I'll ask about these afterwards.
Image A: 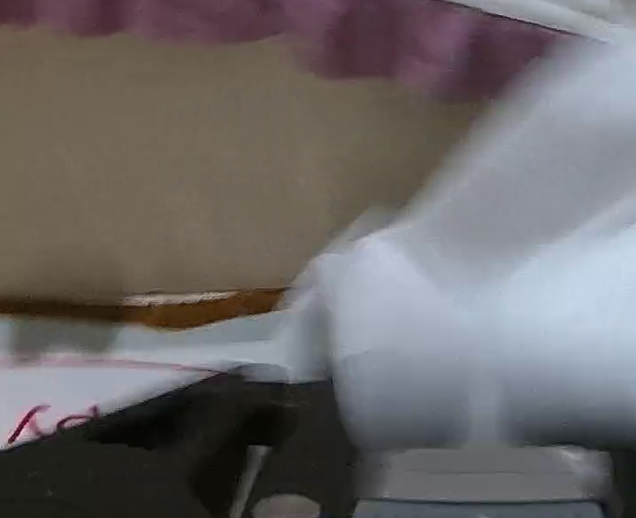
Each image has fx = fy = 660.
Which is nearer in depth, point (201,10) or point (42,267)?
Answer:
point (201,10)
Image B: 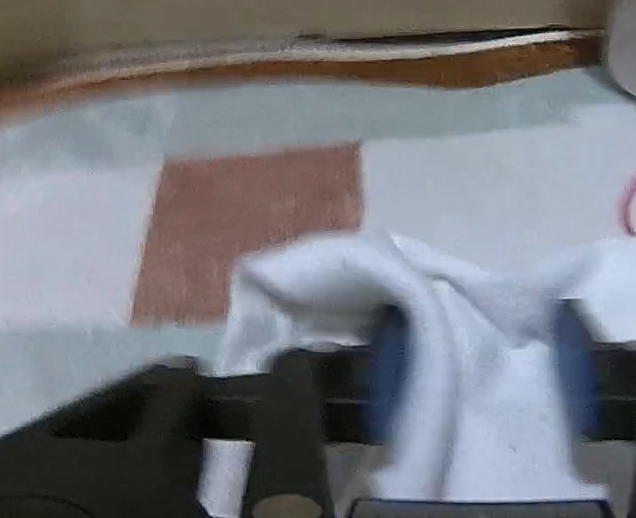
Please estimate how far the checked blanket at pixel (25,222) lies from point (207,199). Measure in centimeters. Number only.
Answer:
7.0
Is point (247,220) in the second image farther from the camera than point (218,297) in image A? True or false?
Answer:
false
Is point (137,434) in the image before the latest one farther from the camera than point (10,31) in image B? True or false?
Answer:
false
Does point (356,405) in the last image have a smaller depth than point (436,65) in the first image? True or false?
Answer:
true
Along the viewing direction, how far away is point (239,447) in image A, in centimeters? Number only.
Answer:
8.3
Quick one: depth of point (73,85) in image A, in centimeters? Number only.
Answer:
28.4
